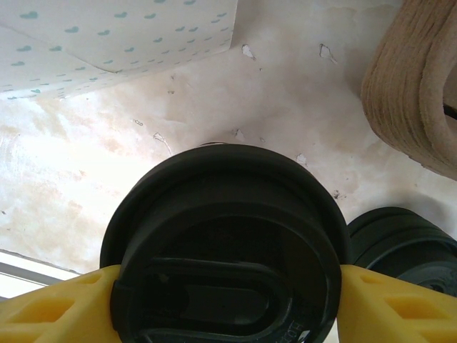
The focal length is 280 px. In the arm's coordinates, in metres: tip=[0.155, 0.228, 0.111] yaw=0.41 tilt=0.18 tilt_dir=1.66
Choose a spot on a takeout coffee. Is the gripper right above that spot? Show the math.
Takeout coffee: at (225, 236)
Spot straight below the gripper: (230, 280)
Offset right in the picture ≈ -0.002 m
Offset up in the picture ≈ 0.020 m
Picture right, in the arm's axes = (cos(yaw), sin(yaw)) = (cos(0.41), sin(0.41)) = (0.917, 0.399)
Picture up, in the arm's axes = (-sin(yaw), cos(yaw)) = (-0.399, 0.917)
Move = offset right × picture right + offset up × picture up = -0.002 × (0.917, 0.399) + 0.020 × (-0.399, 0.917) = (-0.010, 0.018) m
Goal = tip + move = (0.155, 0.228) + (-0.010, 0.018) = (0.145, 0.246) m
Distance to move = √((-0.010)² + 0.018²) = 0.021 m
Lined up (within 0.02 m)? 0.021 ≥ 0.02, so no
